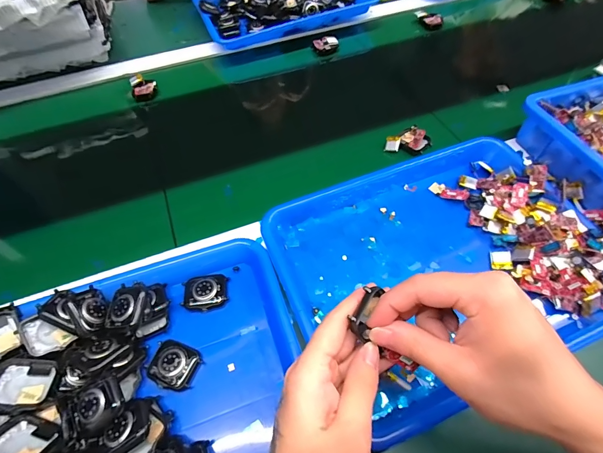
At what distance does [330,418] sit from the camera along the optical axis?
197 millimetres

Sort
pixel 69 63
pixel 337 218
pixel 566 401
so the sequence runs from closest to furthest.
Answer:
pixel 566 401
pixel 337 218
pixel 69 63

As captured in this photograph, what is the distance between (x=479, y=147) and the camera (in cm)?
43.9

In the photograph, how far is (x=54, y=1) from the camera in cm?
49.4

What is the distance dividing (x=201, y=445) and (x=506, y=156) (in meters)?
0.454

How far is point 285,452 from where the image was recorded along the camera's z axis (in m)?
0.187

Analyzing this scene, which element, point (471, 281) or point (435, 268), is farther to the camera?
point (435, 268)

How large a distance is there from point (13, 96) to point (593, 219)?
0.891m

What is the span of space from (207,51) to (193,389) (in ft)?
1.859

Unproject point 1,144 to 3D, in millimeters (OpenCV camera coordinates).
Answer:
(-546, -149, 615)

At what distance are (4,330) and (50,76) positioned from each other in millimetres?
495

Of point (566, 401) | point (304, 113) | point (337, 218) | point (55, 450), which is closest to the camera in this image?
point (566, 401)

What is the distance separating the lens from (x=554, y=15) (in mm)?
1104

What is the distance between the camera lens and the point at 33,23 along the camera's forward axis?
0.511 m

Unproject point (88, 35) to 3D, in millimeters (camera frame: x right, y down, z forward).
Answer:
(-350, -314, 555)

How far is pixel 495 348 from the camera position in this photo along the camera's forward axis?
0.182 metres

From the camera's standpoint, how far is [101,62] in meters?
0.621

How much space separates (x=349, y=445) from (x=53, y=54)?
71.2 centimetres

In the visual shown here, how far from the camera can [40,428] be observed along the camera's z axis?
26.7 cm

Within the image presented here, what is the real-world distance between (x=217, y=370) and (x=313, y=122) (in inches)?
95.23

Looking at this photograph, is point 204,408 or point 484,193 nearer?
point 204,408

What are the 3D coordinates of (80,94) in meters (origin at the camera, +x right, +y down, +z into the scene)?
(-0.432, -0.258, 0.661)

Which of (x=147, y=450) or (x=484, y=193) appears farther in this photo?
(x=484, y=193)
